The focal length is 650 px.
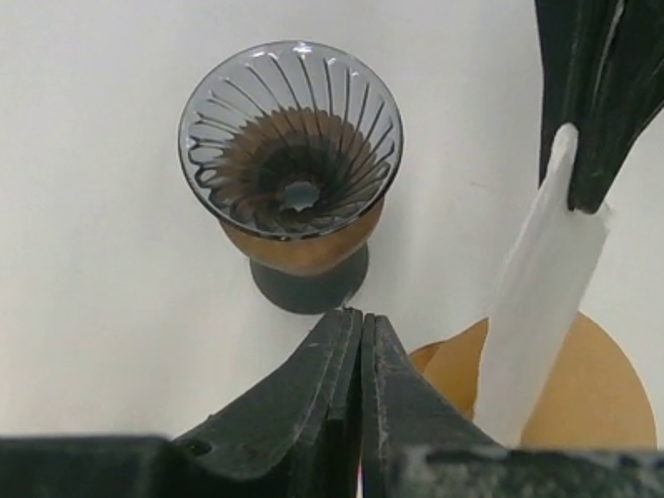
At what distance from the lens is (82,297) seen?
19.77 inches

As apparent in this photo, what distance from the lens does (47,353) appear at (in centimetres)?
48.8

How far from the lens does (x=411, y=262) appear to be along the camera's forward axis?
50.7cm

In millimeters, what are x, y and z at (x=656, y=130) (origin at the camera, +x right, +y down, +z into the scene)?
(282, -103, 545)

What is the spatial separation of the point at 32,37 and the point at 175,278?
10.20 inches

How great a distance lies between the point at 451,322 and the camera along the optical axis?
491 mm

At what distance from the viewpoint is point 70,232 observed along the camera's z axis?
0.519 meters

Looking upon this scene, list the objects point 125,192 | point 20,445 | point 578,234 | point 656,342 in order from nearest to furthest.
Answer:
point 20,445, point 578,234, point 656,342, point 125,192

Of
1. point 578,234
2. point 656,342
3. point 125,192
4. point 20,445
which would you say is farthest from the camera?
point 125,192

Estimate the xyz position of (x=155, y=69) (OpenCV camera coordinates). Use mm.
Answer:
(-150, -154, 568)

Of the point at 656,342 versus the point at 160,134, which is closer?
the point at 656,342

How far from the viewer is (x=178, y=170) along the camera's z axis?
1.758 ft

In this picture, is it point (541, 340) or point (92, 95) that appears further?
point (92, 95)

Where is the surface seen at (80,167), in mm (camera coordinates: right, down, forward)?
(-201, -66, 538)

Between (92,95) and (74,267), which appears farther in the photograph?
(92,95)

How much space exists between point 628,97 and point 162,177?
16.79 inches

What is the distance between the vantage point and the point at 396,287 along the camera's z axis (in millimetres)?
500

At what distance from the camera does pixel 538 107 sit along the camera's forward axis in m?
0.552

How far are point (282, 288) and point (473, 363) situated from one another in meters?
0.254

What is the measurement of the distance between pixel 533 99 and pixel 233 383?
34.4 cm

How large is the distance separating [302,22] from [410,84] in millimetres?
113

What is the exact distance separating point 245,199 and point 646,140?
379 millimetres

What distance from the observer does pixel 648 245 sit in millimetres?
509
